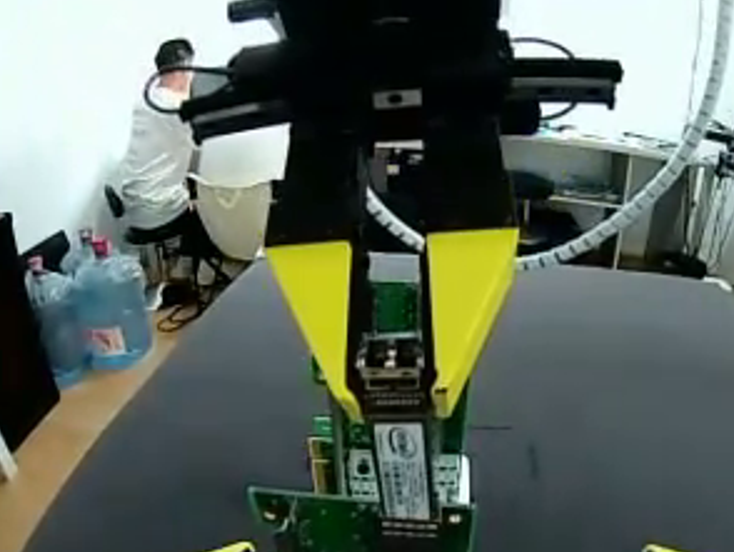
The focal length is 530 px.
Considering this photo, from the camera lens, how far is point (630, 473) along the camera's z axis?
33.0 cm

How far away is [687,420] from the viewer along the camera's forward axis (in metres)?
0.38

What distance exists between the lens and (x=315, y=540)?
0.467 feet

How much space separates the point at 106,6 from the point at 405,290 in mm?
2834

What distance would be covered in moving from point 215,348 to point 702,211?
2600mm

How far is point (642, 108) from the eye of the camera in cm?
255.3

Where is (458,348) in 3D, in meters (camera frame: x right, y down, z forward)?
(0.019, 0.015, 0.107)

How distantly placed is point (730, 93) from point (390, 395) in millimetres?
3209

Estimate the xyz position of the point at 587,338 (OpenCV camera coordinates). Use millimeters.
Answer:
(231, 62, 515)

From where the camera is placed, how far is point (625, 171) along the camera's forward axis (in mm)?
2422

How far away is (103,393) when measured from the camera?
5.761 ft

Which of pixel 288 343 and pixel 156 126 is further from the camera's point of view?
pixel 156 126

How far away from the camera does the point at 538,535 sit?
11.26 inches

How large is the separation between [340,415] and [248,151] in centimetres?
188.8

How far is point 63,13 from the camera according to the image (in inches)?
78.13

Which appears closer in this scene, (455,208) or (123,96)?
(455,208)

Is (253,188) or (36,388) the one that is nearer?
(36,388)
